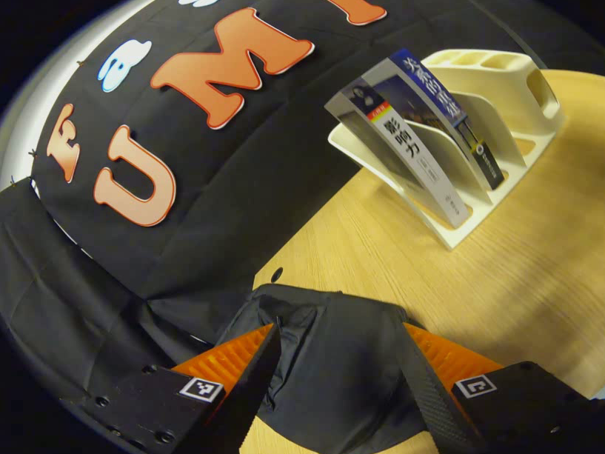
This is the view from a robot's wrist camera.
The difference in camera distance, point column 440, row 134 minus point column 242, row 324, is -8.6 inches.
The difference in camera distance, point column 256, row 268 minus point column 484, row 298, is 26.8 inches.
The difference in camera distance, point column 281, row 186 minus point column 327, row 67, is 7.8 inches.
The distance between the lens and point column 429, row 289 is 10.5 inches.
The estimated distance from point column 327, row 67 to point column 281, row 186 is 17.1 inches.
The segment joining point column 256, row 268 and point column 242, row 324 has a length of 17.7 inches.
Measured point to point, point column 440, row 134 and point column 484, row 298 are 8.6 inches apart.
